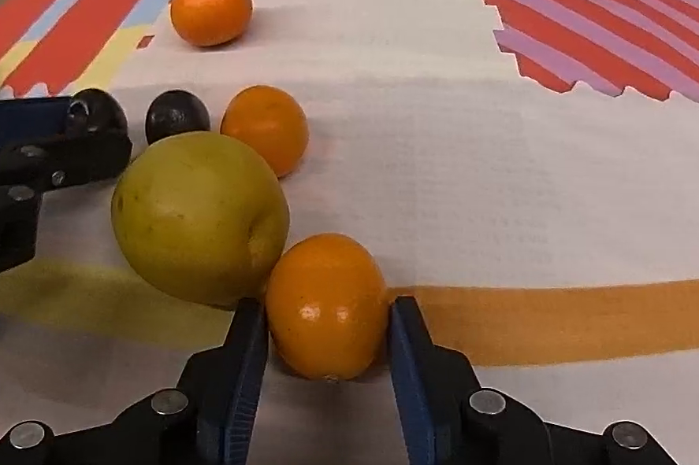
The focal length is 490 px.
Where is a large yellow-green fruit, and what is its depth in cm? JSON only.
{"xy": [198, 208], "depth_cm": 11.3}
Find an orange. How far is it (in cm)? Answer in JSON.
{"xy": [325, 290], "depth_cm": 10.9}
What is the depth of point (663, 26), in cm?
23.5
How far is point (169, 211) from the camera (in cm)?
11.3
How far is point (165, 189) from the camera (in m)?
0.115
